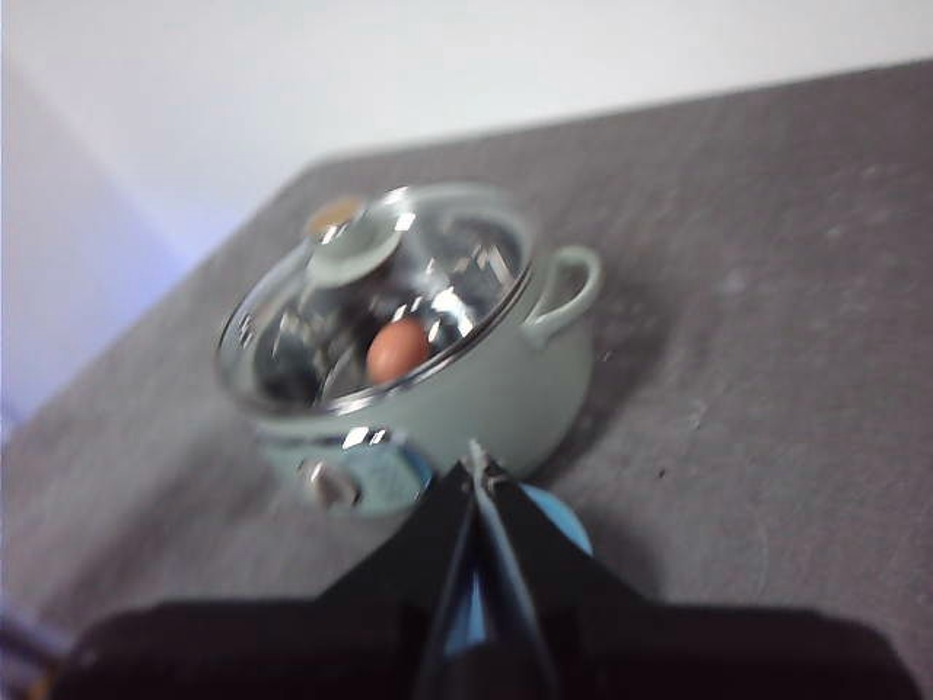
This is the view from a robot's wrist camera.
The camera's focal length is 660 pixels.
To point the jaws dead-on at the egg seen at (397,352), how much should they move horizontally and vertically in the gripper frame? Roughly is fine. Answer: left 0.06 meters, down 0.10 meters
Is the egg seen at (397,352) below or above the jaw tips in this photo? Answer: above
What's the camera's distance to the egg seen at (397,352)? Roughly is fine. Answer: approximately 0.47 meters
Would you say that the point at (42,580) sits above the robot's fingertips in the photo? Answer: no
